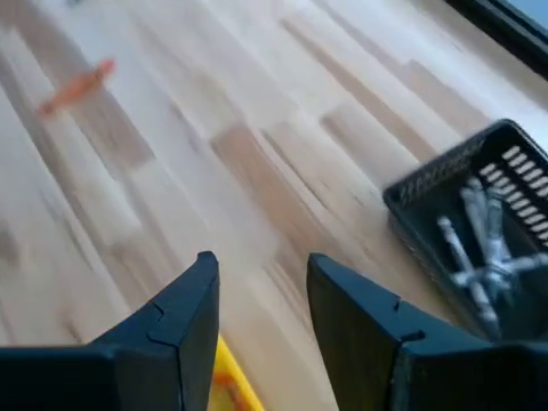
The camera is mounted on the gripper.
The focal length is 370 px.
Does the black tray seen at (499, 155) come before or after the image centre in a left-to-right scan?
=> after
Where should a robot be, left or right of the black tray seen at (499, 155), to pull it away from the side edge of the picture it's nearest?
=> left
